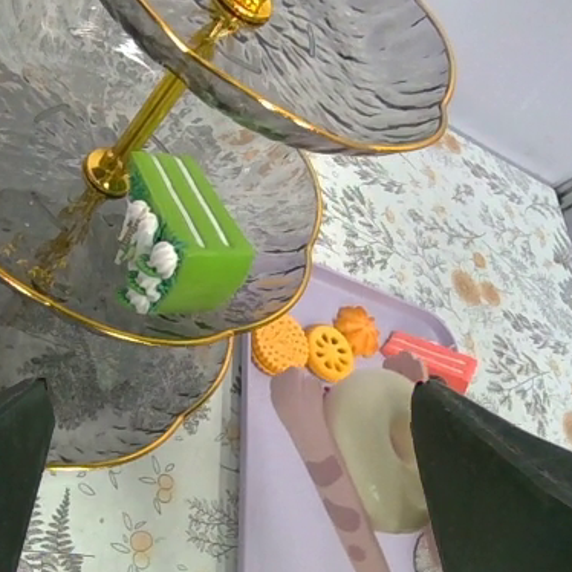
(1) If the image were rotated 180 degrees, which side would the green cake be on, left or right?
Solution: right
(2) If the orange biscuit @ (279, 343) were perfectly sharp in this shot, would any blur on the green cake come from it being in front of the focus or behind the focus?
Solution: in front of the focus
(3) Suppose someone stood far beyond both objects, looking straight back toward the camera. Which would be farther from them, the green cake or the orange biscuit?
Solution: the green cake
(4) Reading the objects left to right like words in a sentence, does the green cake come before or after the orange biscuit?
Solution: before
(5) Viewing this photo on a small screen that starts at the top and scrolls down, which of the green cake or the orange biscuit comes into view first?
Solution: the green cake
